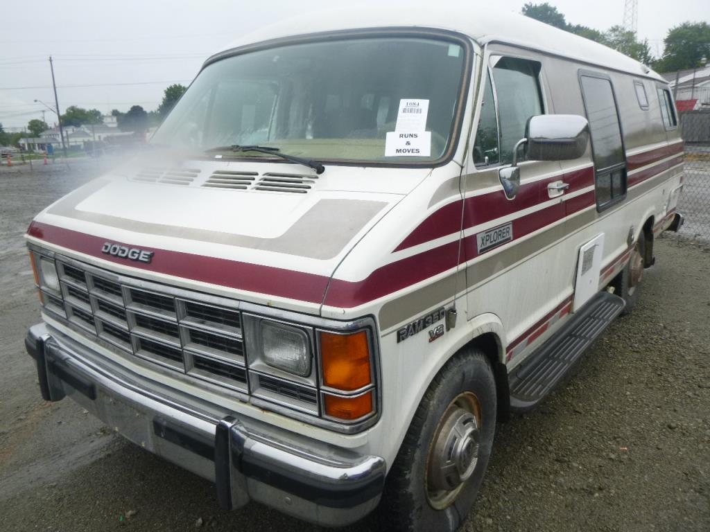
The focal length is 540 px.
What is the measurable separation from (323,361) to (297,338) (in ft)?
0.42

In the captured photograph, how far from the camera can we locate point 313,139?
2.80m

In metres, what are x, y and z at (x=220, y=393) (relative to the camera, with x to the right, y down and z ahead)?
(-0.54, 0.51, 2.17)

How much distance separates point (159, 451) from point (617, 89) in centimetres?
436

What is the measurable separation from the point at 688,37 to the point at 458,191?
80.1m

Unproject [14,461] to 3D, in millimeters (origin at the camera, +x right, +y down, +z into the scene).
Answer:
(-2036, 1170, 3252)

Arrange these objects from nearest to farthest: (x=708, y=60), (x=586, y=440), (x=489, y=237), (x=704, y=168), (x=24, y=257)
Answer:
(x=489, y=237), (x=586, y=440), (x=24, y=257), (x=704, y=168), (x=708, y=60)

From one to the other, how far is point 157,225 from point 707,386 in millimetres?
3987

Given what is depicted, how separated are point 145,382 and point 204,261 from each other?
2.34ft

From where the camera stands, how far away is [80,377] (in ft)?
8.46

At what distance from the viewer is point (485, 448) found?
2.85 meters

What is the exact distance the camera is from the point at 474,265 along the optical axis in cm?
246

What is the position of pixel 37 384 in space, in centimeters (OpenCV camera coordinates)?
(-242, 90, 414)

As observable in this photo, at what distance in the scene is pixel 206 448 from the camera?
6.84 feet

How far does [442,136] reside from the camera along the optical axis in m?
2.44

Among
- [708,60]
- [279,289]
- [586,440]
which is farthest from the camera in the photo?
[708,60]

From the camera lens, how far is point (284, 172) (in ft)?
8.39

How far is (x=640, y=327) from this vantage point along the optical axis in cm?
522

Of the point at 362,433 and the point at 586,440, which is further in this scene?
the point at 586,440

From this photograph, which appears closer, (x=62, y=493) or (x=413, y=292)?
(x=413, y=292)

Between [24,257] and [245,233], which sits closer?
[245,233]

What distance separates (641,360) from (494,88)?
297cm

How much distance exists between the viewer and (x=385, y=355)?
6.37ft
